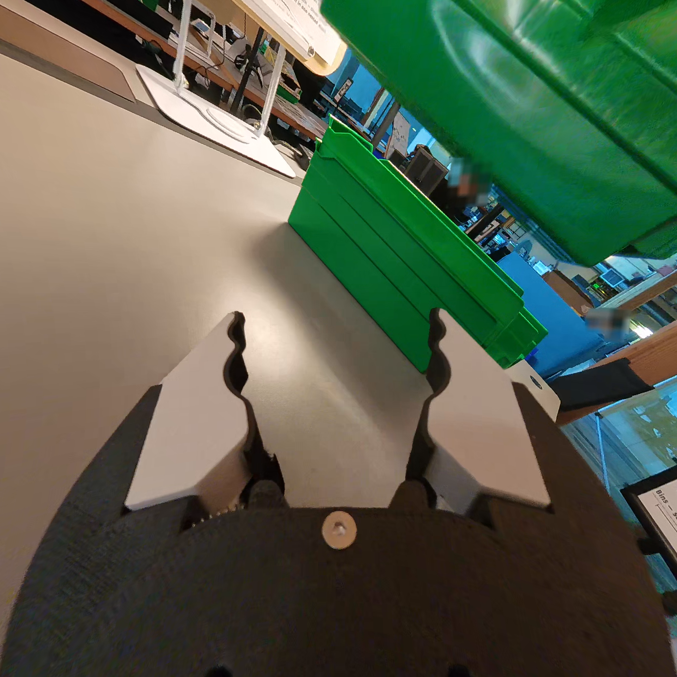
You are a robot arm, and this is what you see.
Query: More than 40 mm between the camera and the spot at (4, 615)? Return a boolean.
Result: true
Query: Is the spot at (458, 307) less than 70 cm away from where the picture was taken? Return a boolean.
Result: true
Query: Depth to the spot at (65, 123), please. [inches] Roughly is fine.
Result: About 9 in from the camera.
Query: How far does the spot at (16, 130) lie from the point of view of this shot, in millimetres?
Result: Depth: 203 mm.
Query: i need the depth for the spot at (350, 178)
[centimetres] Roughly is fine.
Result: 31 cm from the camera.
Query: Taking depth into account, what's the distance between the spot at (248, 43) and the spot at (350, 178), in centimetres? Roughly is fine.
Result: My estimate is 193 cm.
